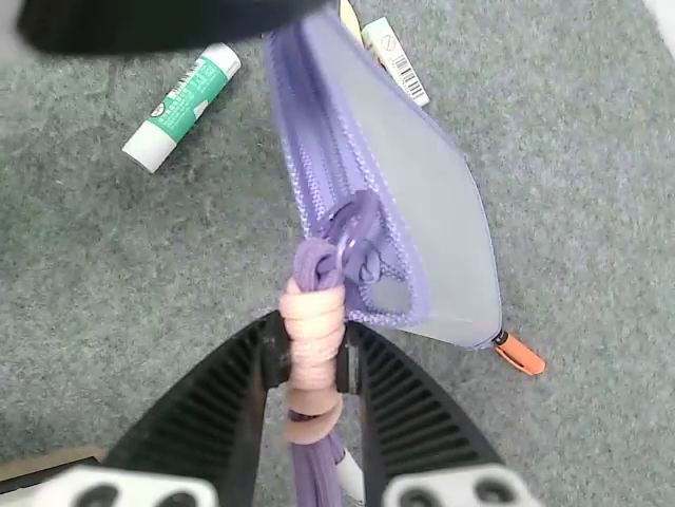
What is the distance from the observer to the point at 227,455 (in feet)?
0.27

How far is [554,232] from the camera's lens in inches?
14.07

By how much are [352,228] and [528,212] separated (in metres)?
0.27

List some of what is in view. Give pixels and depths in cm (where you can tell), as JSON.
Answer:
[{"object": "striped label", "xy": [397, 54], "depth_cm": 29.9}, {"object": "pouch", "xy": [418, 179]}, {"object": "orange pen", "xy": [519, 357], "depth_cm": 33.7}, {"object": "purple strap", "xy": [340, 227]}]

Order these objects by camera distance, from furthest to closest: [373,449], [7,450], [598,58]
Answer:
1. [598,58]
2. [7,450]
3. [373,449]

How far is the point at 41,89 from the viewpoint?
0.828ft

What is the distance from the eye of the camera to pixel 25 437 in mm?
252

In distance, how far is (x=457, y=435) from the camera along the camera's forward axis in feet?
0.29

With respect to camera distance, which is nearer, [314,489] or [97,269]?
[314,489]

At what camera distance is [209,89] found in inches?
10.35

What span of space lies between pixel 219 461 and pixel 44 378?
0.742 ft

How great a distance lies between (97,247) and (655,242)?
408 millimetres

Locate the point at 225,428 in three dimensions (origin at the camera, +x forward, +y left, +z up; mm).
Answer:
(87, 22, -32)

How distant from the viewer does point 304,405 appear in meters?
0.11

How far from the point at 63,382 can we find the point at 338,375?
212 mm

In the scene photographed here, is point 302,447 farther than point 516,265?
No

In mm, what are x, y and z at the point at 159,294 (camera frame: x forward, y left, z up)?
(272, 107, -23)

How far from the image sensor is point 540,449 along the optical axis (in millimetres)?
354
